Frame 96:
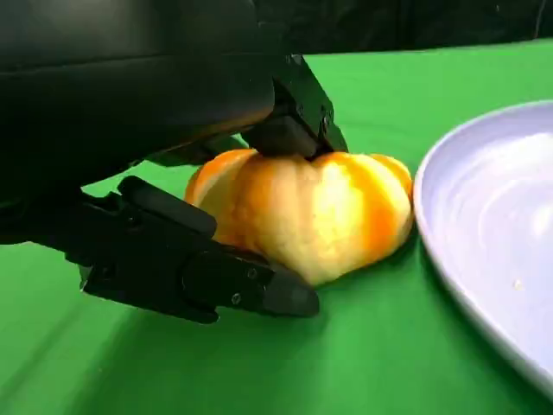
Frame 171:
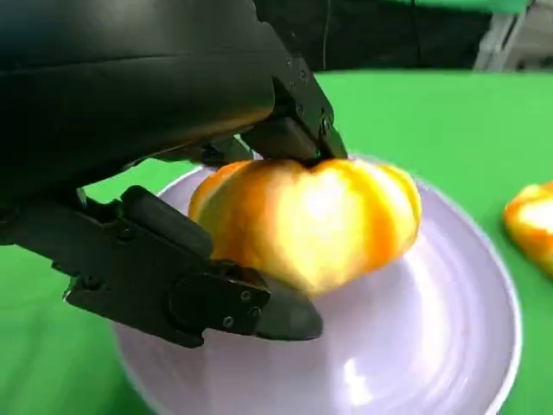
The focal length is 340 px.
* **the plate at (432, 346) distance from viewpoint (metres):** 0.163
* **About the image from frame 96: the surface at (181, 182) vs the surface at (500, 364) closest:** surface at (500, 364)
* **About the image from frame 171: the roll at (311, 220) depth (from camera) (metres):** 0.121
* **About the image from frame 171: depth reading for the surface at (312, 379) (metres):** 0.150
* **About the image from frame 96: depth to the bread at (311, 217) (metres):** 0.126
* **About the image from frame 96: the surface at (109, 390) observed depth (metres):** 0.122
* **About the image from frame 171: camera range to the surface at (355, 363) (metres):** 0.156
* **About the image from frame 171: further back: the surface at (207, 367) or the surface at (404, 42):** surface at (404, 42)
